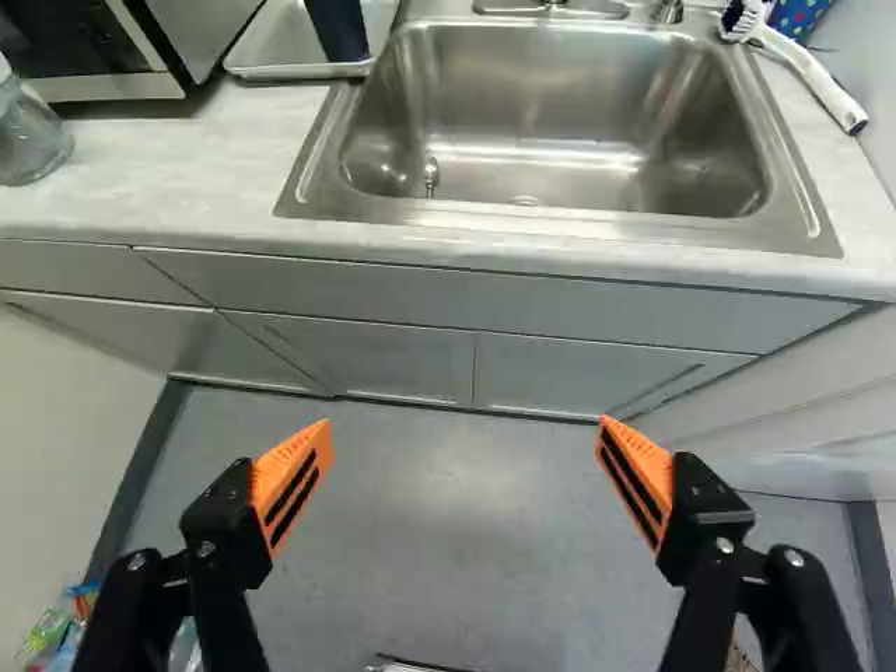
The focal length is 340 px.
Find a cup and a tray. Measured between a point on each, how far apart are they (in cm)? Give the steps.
Cup: at (338, 27), depth ≈ 46.0 cm
Tray: at (279, 42), depth ≈ 50.5 cm
Offset across the image ≈ 11.1 cm
Depth offset = 50.5 - 46.0 = 4.5 cm
Distance = √(offset across the image² + depth offset²) = √(11.1² + 4.5²) = 12.0 cm
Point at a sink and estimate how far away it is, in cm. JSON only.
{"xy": [560, 111], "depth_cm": 64.5}
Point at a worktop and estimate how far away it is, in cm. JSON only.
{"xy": [160, 154], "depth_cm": 43.9}
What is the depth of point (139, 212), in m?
0.401
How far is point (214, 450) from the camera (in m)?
1.086
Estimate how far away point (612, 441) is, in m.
0.161
